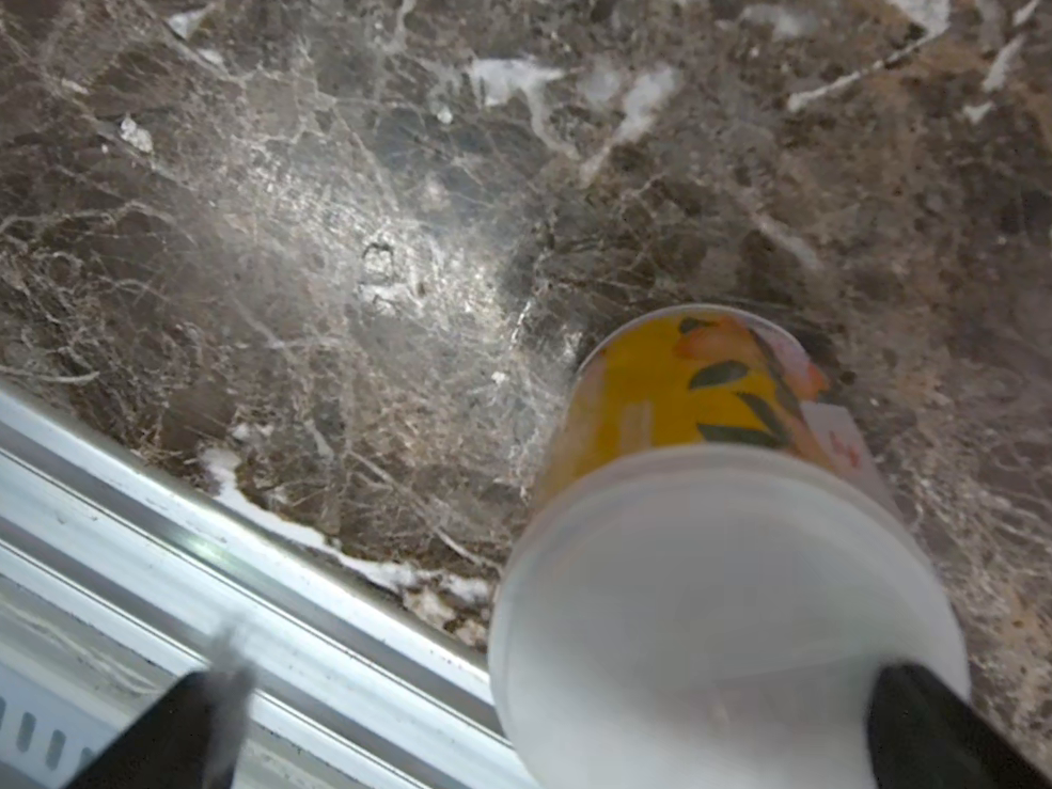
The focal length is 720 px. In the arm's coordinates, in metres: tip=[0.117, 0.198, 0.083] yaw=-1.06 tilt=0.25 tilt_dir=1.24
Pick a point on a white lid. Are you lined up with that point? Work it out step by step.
White lid: pixel (715, 662)
Spot straight below the gripper: (558, 674)
Offset right in the picture ≈ 0.022 m
Offset up in the picture ≈ 0.004 m
Picture right, in the arm's axes = (cos(yaw), sin(yaw)) = (cos(-1.06), sin(-1.06)) = (0.489, -0.872)
Picture up, in the arm's axes = (-sin(yaw), cos(yaw)) = (0.872, 0.489)
Move = offset right × picture right + offset up × picture up = 0.022 × (0.489, -0.872) + 0.004 × (0.872, 0.489) = (0.014, -0.017) m
Target = tip + move = (0.117, 0.198) + (0.014, -0.017) = (0.131, 0.181) m
Length of the move = √(0.014² + (-0.017)²) = 0.022 m
Lined up (within 0.02 m)? 0.022 ≥ 0.02, so no
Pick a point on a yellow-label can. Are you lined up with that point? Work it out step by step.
Yellow-label can: pixel (704, 395)
Spot straight below the gripper: (558, 674)
Offset right in the picture ≈ 0.018 m
Offset up in the picture ≈ 0.031 m
Picture right, in the arm's axes = (cos(yaw), sin(yaw)) = (cos(-1.06), sin(-1.06)) = (0.489, -0.872)
Picture up, in the arm's axes = (-sin(yaw), cos(yaw)) = (0.872, 0.489)
Move = offset right × picture right + offset up × picture up = 0.018 × (0.489, -0.872) + 0.031 × (0.872, 0.489) = (0.036, -0.001) m
Target = tip + move = (0.117, 0.198) + (0.036, -0.001) = (0.153, 0.197) m
Length of the move = √(0.036² + (-0.001)²) = 0.036 m
Lined up (within 0.02 m)? 0.036 ≥ 0.02, so no
